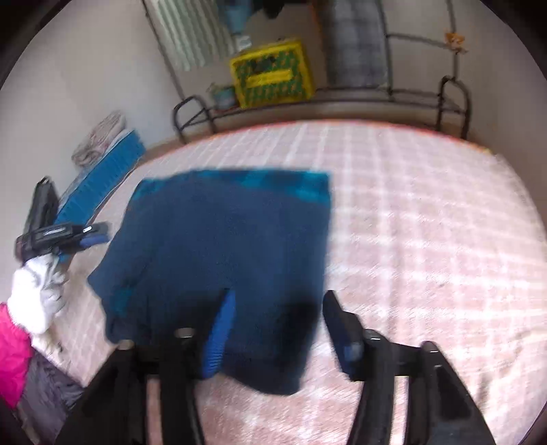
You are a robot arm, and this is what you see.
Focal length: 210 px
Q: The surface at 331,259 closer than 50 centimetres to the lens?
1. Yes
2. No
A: 1
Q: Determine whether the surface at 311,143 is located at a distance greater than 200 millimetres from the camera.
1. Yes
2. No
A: 1
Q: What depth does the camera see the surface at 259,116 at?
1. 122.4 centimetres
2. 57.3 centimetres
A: 1
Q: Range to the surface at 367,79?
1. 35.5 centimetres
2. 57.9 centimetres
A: 2
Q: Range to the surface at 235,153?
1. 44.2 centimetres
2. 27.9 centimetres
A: 1
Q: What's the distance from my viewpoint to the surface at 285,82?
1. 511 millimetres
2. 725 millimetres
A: 2
